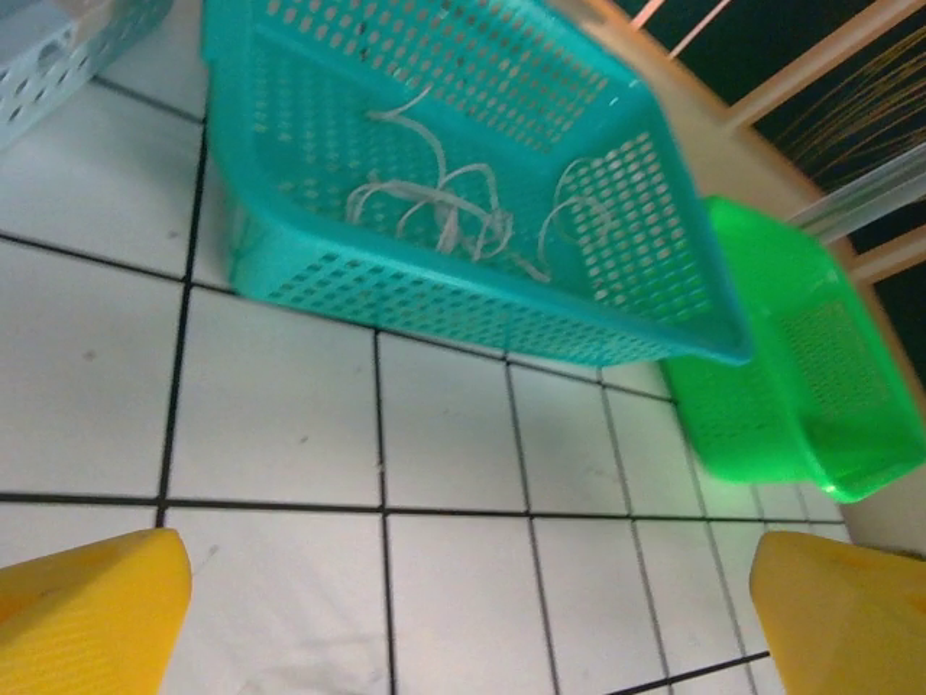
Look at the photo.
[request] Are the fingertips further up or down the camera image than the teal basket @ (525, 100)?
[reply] In the camera image, the fingertips appear further down.
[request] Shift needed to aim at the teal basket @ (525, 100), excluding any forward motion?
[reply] It needs 4.8 centimetres to the right and 4.9 centimetres up.
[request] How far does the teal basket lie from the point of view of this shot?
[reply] About 44.9 centimetres.
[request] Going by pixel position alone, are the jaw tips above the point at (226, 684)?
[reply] Yes.
